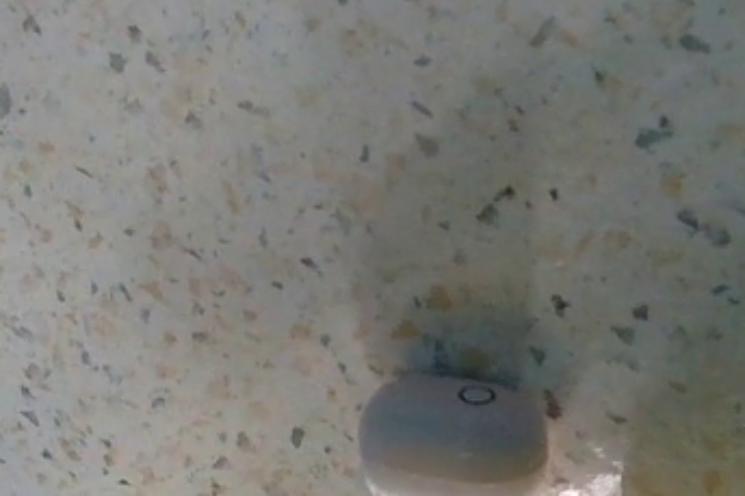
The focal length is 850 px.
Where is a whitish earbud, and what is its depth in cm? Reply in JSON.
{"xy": [455, 453], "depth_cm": 8.9}
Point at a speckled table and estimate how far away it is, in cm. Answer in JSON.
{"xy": [128, 40], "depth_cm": 9.8}
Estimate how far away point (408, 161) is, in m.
0.090
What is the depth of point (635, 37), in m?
0.076
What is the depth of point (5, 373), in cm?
13.3
